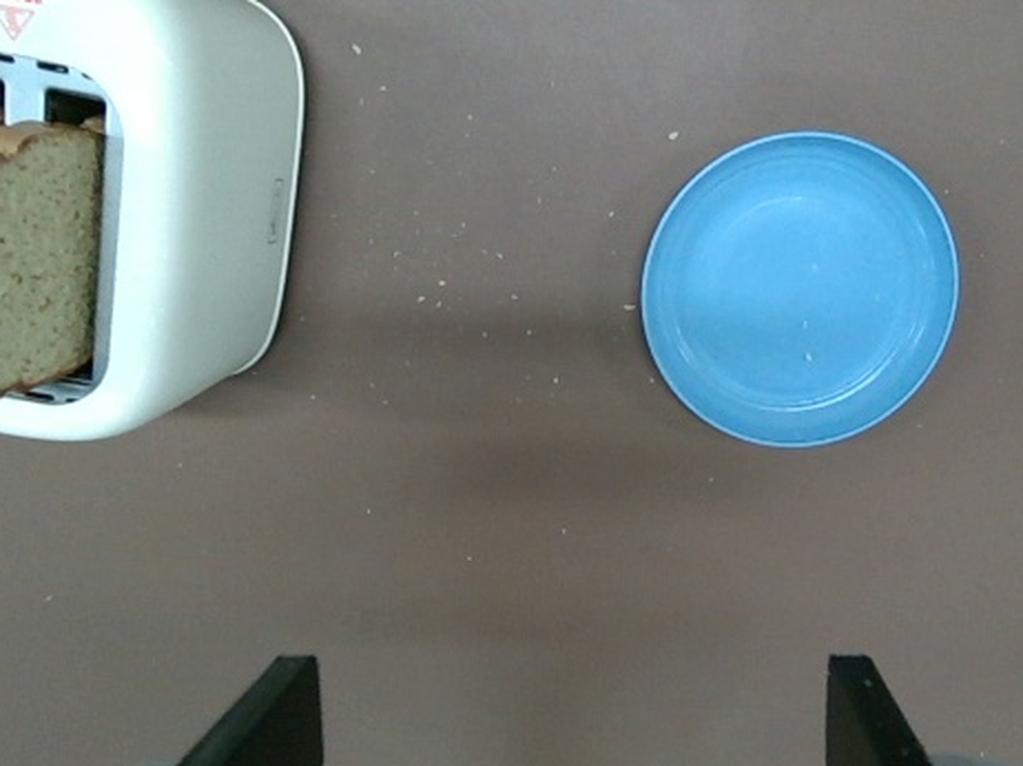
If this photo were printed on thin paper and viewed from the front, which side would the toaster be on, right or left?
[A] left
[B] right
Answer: A
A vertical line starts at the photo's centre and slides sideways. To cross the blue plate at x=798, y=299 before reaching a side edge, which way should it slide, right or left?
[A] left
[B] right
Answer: B
